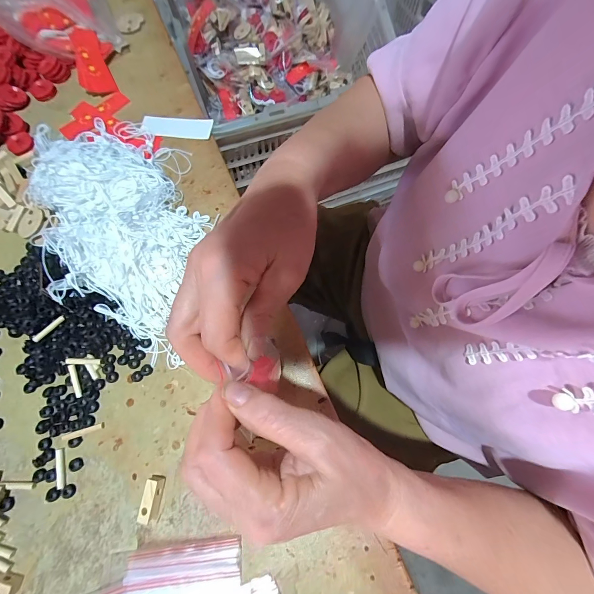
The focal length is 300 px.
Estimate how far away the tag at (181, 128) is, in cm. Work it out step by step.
Edges: (141, 126), (212, 129)
Actual size ~ 8.5 cm
Apparent size = sqrt((212 - 141)**2 + (129 - 126)**2) = 71 px
Depth = focal length * actual size / apparent size = 300 * 8.5 / 71 = 35.9 cm
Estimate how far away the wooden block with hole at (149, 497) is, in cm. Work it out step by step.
Edges: (157, 474), (145, 526)
Actual size ~ 4.2 cm
Apparent size = sqrt((157 - 145)**2 + (526 - 474)**2) = 53 px
Depth = focal length * actual size / apparent size = 300 * 4.2 / 53 = 23.8 cm
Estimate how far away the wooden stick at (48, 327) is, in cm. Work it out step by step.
Edges: (33, 341), (64, 316)
Actual size ~ 3.8 cm
Apparent size = sqrt((64 - 33)**2 + (341 - 316)**2) = 40 px
Depth = focal length * actual size / apparent size = 300 * 3.8 / 40 = 28.5 cm
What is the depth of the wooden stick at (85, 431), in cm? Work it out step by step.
Edges: (61, 439), (103, 425)
Actual size ~ 3.9 cm
Apparent size = sqrt((103 - 61)**2 + (439 - 425)**2) = 44 px
Depth = focal length * actual size / apparent size = 300 * 3.9 / 44 = 26.6 cm
